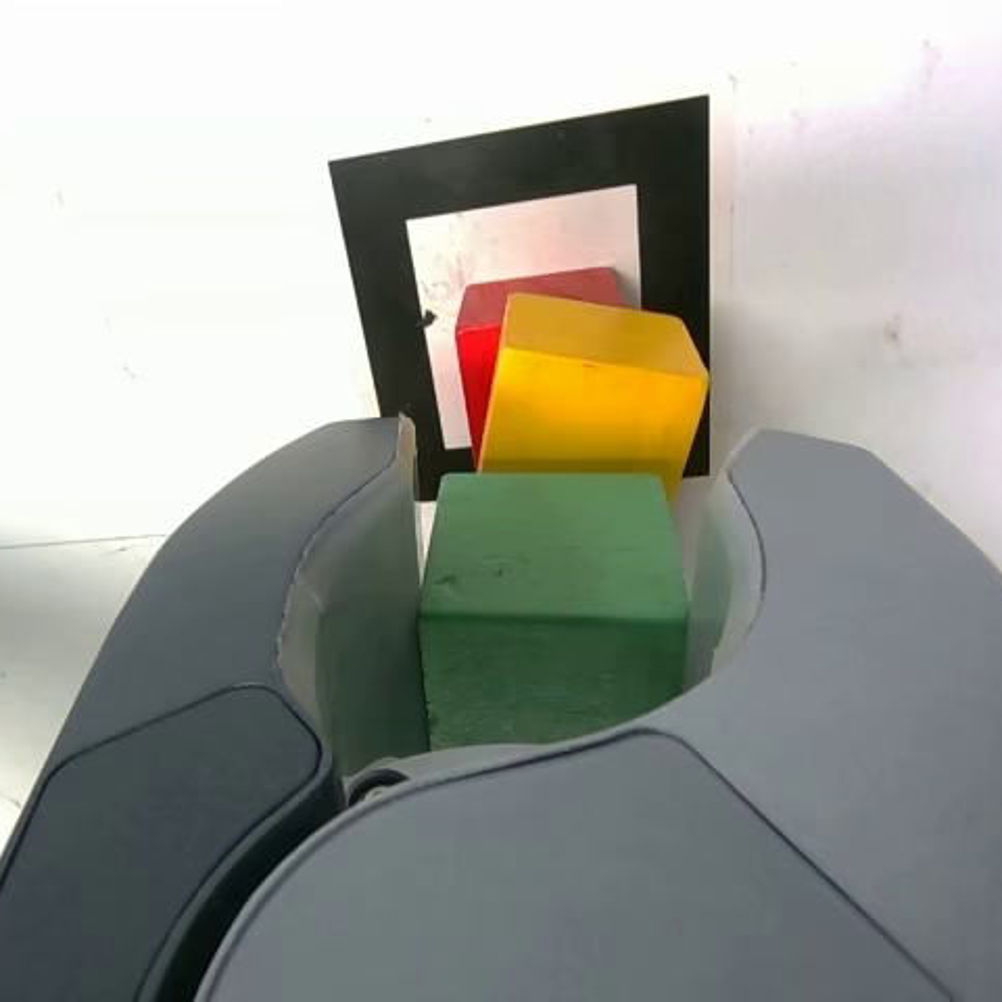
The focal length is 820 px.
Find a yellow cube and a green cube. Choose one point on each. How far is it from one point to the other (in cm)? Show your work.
Yellow cube: at (591, 391), depth ≈ 15.9 cm
Green cube: at (554, 606), depth ≈ 11.8 cm
Difference across the image ≈ 3.9 cm
Depth difference = 15.9 − 11.8 = 4.1 cm
Straight-line distance = √(difference across the image² + depth difference²) = √(3.9² + 4.1²) = 5.7 cm
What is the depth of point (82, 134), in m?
0.222
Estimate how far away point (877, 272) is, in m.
0.214
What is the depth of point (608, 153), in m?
0.208
